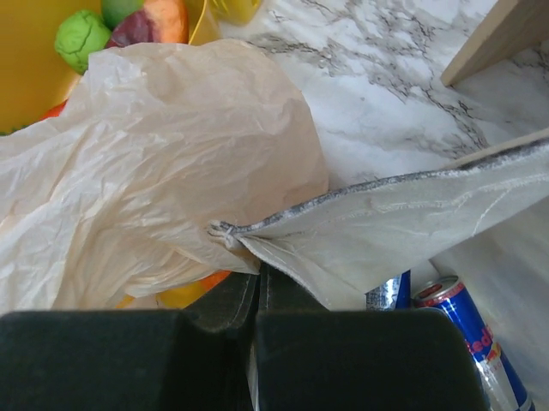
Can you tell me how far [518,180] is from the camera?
0.443 feet

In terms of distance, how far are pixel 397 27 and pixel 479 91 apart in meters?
0.116

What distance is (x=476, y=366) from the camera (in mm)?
306

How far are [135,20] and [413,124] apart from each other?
1.000 ft

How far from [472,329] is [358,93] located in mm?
271

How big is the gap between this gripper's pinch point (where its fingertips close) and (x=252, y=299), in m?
0.062

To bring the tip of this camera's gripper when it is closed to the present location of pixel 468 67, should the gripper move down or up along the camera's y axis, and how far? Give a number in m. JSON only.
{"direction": "up", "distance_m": 0.161}

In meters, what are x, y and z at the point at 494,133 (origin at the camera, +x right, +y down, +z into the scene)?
(0.237, -0.081, 0.362)

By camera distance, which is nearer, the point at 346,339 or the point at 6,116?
the point at 346,339

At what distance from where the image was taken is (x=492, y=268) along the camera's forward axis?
0.339 m

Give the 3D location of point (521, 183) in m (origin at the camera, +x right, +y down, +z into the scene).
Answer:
(0.100, -0.010, 0.136)

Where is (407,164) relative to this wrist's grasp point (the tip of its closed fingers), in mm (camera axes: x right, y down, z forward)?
(151, -67, 222)

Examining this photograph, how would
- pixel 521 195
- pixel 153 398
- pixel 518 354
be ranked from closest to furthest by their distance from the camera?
pixel 153 398 < pixel 521 195 < pixel 518 354

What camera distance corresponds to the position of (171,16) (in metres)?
0.310

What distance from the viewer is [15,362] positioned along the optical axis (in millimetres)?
31

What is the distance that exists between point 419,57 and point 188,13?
256 mm

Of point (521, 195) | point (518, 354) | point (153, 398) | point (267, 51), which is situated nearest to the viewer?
point (153, 398)

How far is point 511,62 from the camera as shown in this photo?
36.5 cm

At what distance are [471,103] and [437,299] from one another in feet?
0.712

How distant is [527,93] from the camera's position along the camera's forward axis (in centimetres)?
36.1

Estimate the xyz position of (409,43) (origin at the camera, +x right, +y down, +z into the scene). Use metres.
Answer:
(0.151, -0.187, 0.381)

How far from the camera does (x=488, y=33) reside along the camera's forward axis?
0.886 ft

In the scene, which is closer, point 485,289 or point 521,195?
point 521,195

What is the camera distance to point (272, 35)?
402mm

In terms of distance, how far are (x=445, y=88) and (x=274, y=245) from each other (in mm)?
346

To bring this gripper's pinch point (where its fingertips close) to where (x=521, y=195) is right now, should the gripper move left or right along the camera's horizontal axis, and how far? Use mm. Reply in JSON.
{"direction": "right", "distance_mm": 110}

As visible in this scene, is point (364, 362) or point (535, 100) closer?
point (364, 362)
